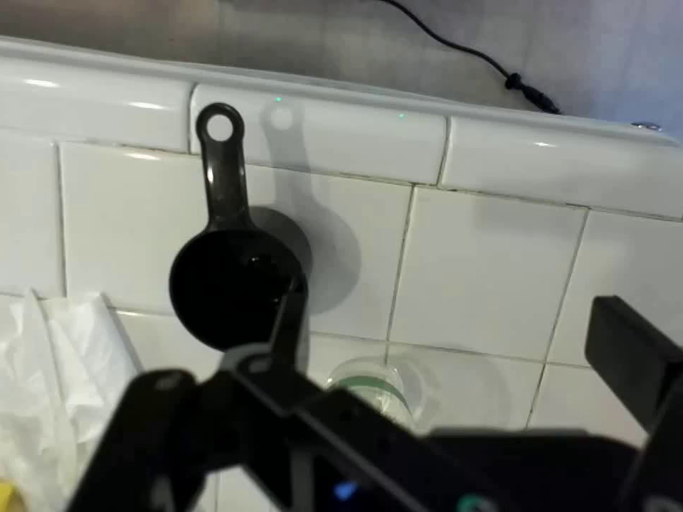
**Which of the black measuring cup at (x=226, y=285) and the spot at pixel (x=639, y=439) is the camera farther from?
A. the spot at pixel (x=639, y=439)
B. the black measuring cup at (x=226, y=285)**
A

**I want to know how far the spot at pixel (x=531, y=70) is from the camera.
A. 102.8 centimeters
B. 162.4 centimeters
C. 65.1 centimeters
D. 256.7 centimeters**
A

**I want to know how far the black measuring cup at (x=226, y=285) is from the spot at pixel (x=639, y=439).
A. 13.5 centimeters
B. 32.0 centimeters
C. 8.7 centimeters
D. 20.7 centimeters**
B

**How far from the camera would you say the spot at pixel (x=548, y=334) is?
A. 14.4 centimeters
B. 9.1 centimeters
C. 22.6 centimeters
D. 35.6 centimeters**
D

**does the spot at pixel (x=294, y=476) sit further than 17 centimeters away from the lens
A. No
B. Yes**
A

